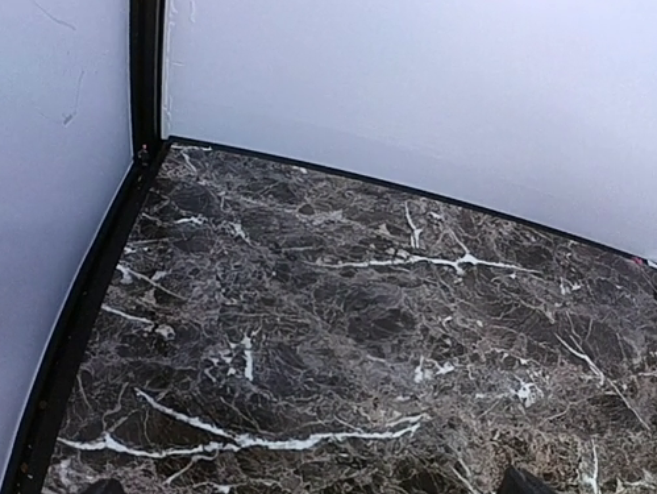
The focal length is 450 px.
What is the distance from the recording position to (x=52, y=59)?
266 mm

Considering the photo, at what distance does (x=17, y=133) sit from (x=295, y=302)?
10.44 inches

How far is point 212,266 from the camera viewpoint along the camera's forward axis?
398 mm

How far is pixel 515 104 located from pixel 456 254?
0.188 metres

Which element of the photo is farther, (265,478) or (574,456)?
(574,456)

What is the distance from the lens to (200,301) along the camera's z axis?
372mm

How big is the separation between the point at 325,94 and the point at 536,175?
0.291 meters

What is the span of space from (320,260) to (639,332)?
438 millimetres

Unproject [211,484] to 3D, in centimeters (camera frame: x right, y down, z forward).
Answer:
(-8.1, 16.5, 27.8)

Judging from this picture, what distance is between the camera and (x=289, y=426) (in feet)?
1.057

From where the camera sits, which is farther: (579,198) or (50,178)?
(579,198)

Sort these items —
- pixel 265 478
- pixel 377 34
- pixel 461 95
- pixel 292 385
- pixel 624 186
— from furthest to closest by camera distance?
pixel 624 186, pixel 461 95, pixel 377 34, pixel 292 385, pixel 265 478

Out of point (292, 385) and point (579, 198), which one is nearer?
point (292, 385)

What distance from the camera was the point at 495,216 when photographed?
1.829 feet

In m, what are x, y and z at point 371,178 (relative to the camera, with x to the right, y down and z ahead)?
(0.055, -0.086, 0.565)

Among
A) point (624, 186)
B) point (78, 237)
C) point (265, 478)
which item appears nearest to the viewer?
point (265, 478)

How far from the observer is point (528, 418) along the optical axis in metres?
0.377

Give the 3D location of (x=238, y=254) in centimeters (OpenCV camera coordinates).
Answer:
(-8.3, 0.7, 41.4)

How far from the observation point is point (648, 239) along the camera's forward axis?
0.612m

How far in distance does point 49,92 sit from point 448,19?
0.371 meters

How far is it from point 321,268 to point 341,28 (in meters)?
0.244

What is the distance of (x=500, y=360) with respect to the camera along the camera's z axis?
1.355ft

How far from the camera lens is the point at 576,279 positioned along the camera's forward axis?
523mm
